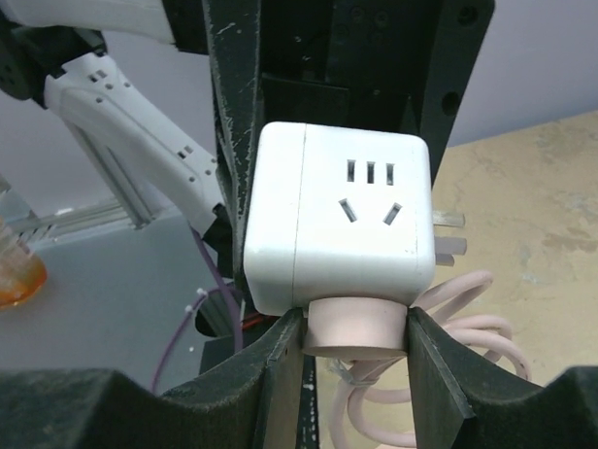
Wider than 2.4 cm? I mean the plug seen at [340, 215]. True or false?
True

